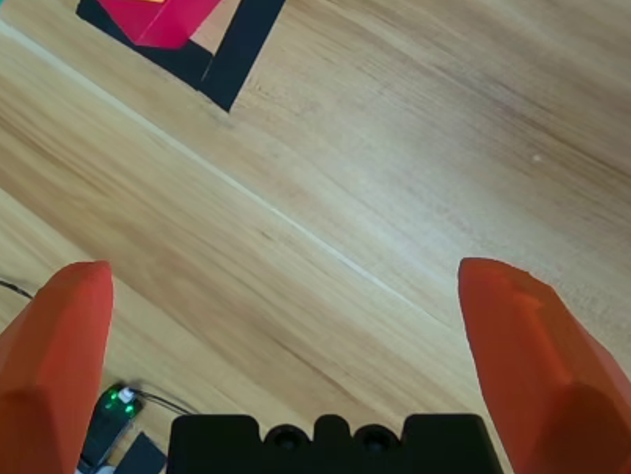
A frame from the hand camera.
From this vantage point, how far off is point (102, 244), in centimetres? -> 34.6 cm.
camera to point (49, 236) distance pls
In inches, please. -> 14.1 in.
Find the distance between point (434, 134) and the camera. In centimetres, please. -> 27.5 cm.
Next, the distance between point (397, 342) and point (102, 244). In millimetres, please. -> 174 mm.
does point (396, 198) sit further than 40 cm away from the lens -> No.
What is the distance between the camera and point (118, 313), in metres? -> 0.354 m.
